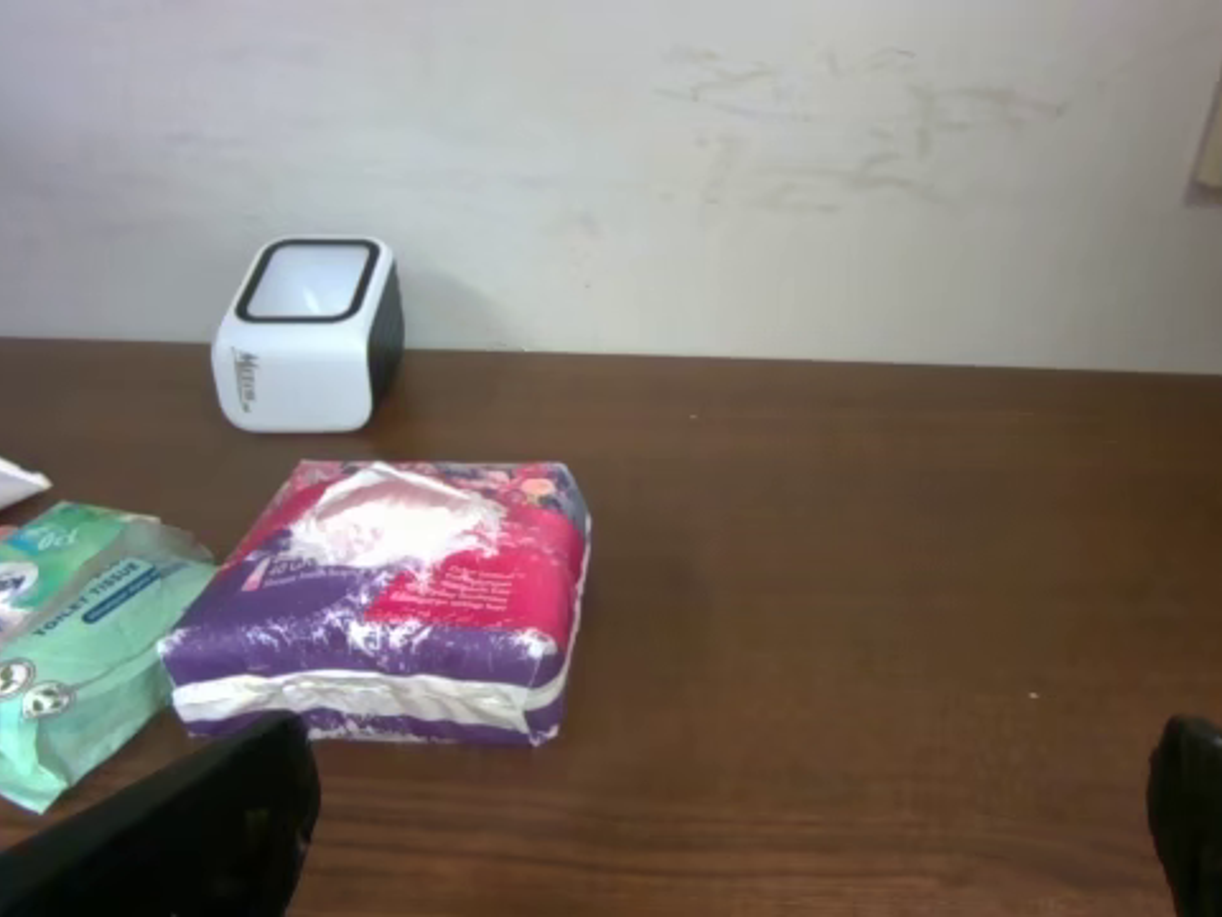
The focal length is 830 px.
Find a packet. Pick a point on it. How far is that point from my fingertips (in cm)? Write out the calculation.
Where the fingertips would meet: at (721, 759), depth ≈ 9.5 cm
Packet: at (31, 714), depth ≈ 26.4 cm
Forward = object depth − fingertip depth = 26.4 − 9.5 = 16.9 cm
Right of the fingertips ≈ -22.3 cm
Down from the fingertips ≈ 4.9 cm
Total distance = √(forward² + right² + down²) = √(16.9² + (-22.3)² + 4.9²) = 28.4 cm
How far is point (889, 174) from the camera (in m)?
0.570
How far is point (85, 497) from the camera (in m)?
0.437
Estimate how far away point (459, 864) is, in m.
0.262
